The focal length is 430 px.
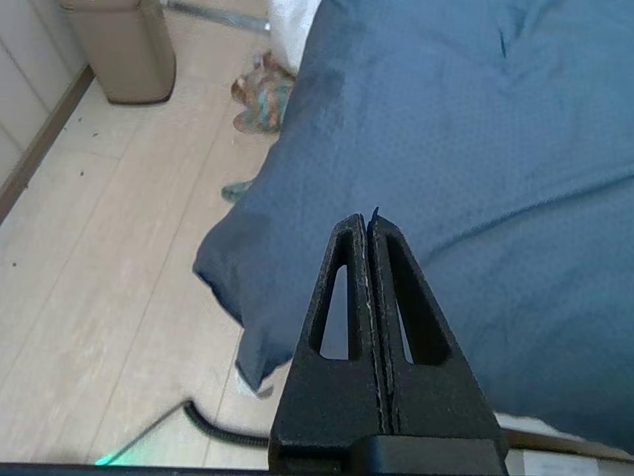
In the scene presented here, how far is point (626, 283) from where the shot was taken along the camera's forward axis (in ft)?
1.03

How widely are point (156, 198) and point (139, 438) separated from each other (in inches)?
21.57

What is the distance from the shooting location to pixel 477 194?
0.33m

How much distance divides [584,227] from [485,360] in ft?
0.43

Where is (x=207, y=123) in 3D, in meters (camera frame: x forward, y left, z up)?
(1.202, 0.303, 0.318)

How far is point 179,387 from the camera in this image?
845mm

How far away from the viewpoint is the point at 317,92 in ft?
1.23

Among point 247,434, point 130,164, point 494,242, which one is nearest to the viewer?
point 494,242

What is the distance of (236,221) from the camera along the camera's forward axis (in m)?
0.39

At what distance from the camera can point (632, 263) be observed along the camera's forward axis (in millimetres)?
320

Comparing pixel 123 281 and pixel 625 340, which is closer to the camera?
pixel 625 340

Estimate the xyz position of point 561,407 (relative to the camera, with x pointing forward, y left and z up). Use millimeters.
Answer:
(375, -218, -152)

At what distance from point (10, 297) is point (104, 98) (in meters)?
0.61

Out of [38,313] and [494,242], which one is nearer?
[494,242]

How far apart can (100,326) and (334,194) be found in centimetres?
76.1

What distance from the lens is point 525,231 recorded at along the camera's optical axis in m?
0.32

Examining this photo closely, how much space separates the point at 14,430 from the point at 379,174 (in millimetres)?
856

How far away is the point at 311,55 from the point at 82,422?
0.78 metres

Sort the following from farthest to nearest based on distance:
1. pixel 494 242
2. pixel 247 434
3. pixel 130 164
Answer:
pixel 130 164
pixel 247 434
pixel 494 242

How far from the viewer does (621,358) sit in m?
0.34

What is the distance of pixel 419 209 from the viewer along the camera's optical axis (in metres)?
0.33

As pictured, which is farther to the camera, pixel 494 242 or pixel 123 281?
pixel 123 281

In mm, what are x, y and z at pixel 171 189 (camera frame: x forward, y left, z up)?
(1082, 363, 122)
